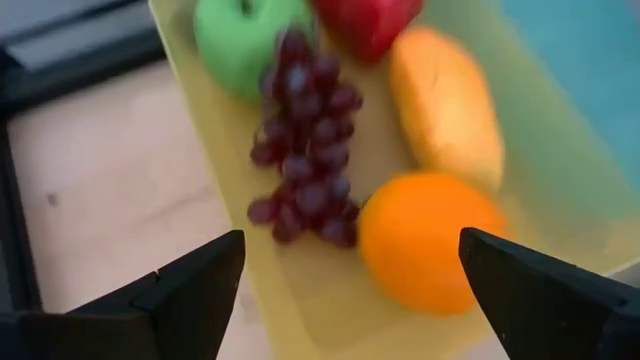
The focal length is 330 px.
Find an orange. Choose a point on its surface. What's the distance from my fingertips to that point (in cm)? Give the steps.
Where the fingertips would meet: pixel (352, 240), depth ~ 11.0 cm
Orange: pixel (421, 208), depth ~ 14.9 cm
Forward = object depth - fingertip depth = 14.9 - 11.0 = 3.9 cm
Right of the fingertips ~ 3.6 cm
Down from the fingertips ~ -0.8 cm
Total distance = sqrt(forward**2 + right**2 + down**2) = sqrt(3.9**2 + 3.6**2 + (-0.8)**2) = 5.4 cm
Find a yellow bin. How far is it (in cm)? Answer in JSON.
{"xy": [570, 196], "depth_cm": 22.0}
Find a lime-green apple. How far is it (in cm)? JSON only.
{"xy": [238, 25], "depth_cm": 17.6}
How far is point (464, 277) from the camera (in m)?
0.138
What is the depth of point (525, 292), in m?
0.076
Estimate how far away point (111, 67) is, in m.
0.237
